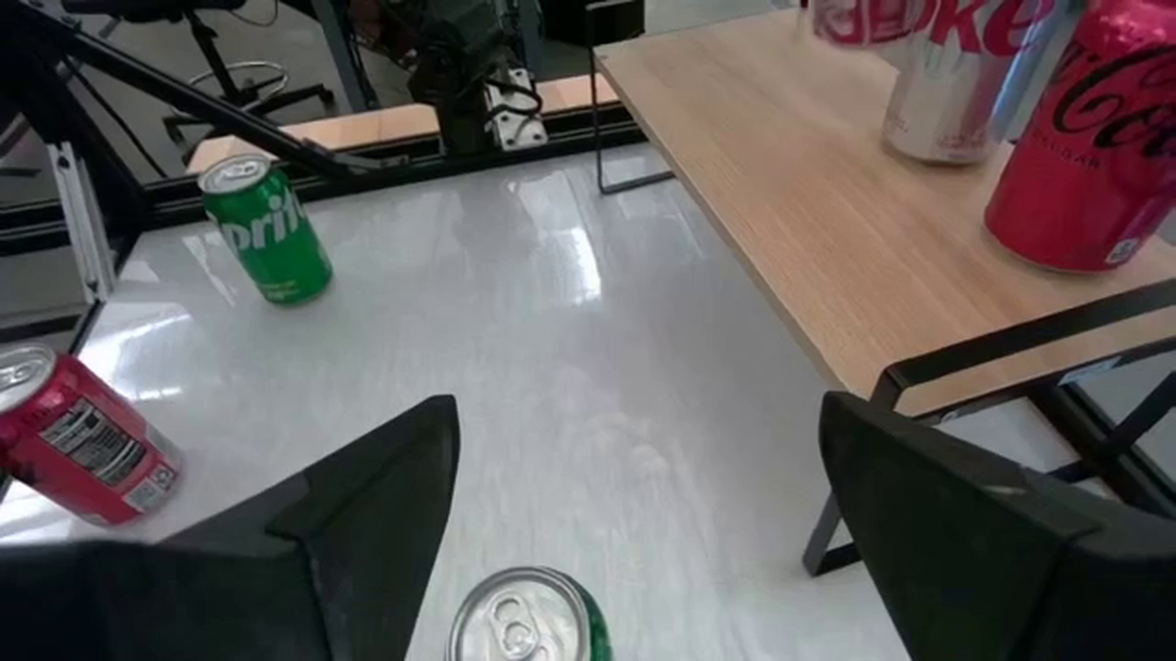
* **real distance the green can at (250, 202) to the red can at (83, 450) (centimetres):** 21
